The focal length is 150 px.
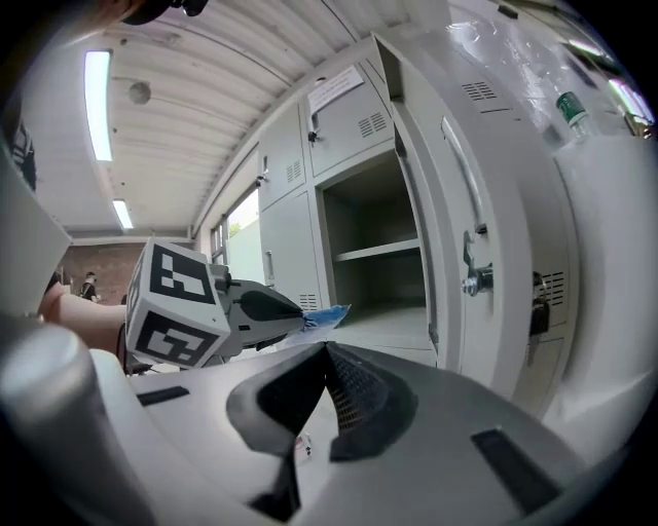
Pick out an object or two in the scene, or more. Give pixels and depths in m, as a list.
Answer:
- packet [325, 316]: 0.224 m

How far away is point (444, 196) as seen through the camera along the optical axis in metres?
0.14

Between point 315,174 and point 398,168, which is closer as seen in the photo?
point 398,168

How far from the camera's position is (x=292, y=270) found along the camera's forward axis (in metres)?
0.49

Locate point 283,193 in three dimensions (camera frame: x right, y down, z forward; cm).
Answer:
(-16.1, -25.4, 51.0)

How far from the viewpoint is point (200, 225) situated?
2.88 meters

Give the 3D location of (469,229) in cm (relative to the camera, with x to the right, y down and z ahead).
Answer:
(11.5, -2.9, 10.0)

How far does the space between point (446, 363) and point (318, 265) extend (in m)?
0.36

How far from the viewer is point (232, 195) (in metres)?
2.19

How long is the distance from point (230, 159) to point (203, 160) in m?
0.47

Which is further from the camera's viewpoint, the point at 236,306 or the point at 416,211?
the point at 416,211

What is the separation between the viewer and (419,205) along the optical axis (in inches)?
10.74

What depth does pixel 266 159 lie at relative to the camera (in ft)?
1.89

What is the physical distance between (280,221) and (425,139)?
0.48m

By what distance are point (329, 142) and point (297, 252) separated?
348 mm

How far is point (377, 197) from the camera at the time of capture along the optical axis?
58.6 centimetres

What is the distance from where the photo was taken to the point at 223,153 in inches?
63.86

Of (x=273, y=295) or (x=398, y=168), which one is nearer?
(x=273, y=295)
